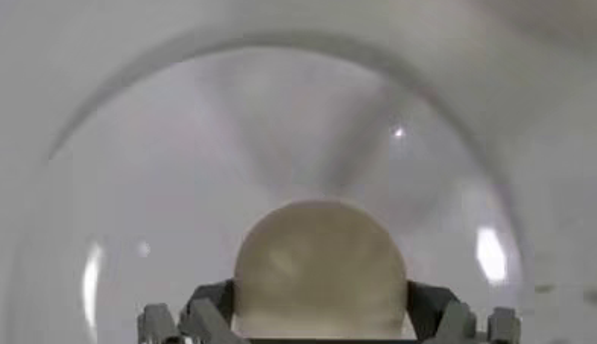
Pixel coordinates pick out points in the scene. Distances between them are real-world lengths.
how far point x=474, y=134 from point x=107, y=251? roughly 252 millimeters
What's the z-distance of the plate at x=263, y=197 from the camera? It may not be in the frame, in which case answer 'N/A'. The plate at x=263, y=197 sits about 320 millimeters away.
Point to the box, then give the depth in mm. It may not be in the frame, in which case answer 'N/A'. N/A
